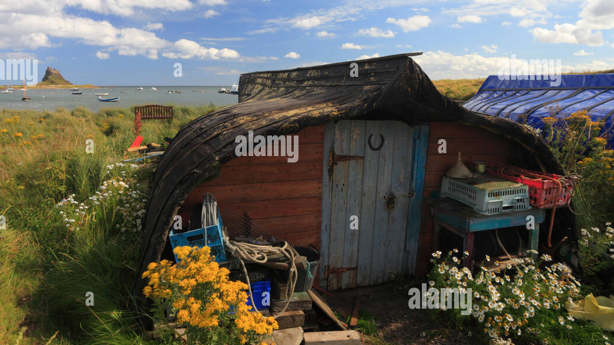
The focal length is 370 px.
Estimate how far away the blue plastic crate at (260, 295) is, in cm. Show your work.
Opposite edges: (260, 280), (260, 310)
Actual span ≈ 32.1 cm
Apparent span = 310 − 280 = 30 px
Distance from the camera = focal length × actual span / apparent span = 370 × 32.1 / 30 = 395.9 cm
